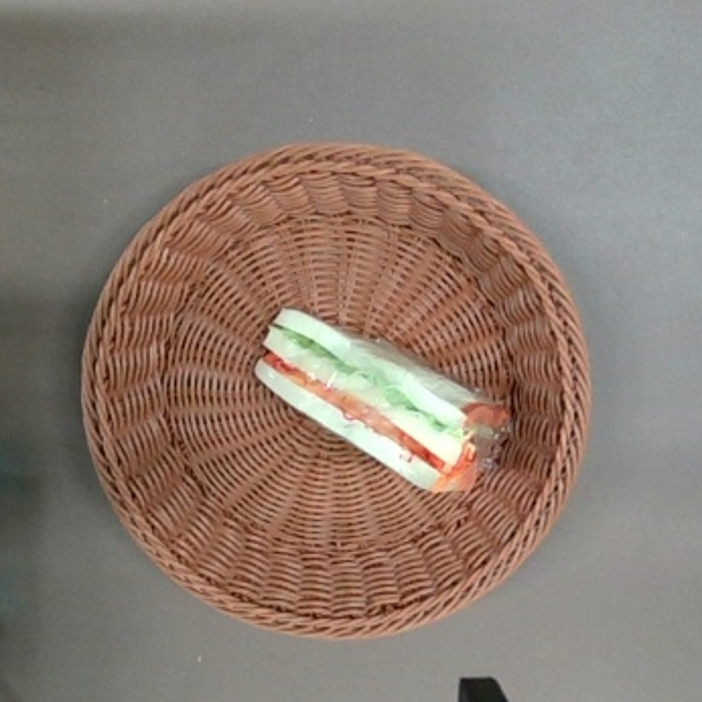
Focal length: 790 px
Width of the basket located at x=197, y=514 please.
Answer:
Somewhere near 290 mm.
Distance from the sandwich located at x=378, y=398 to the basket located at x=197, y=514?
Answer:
163 mm
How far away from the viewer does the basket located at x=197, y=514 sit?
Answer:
504 mm or so.
